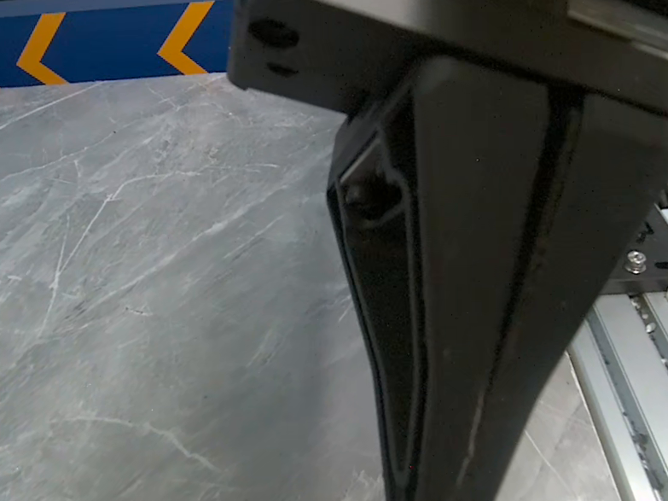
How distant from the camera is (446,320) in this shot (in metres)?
0.090

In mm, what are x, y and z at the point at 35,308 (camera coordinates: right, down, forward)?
(-177, 33, 355)

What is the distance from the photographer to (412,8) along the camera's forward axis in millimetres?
83

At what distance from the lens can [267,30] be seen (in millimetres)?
92

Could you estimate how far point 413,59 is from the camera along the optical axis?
0.293 feet

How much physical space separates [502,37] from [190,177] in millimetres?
392

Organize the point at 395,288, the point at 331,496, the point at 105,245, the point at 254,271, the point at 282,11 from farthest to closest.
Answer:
the point at 105,245 → the point at 254,271 → the point at 331,496 → the point at 395,288 → the point at 282,11

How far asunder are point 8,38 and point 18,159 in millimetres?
243

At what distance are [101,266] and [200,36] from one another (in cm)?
36.0

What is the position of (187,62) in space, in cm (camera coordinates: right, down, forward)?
(-16.5, -19.9, 67.2)

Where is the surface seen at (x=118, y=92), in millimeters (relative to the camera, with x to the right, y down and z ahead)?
(-212, -146, 590)

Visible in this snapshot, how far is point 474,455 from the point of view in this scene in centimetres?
9.6

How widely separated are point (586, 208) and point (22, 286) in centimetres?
36.6

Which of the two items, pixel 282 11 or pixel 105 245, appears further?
pixel 105 245

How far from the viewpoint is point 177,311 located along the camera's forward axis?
1.114ft

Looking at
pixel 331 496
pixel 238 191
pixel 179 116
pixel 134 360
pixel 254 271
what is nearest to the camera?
pixel 331 496

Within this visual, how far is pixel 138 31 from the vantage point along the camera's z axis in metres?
0.656

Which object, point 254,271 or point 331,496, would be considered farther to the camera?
point 254,271

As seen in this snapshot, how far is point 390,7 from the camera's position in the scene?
0.083 meters

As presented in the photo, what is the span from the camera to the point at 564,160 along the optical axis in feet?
0.293

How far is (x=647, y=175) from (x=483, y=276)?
31mm

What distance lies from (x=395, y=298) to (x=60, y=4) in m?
0.655

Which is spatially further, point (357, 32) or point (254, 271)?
point (254, 271)
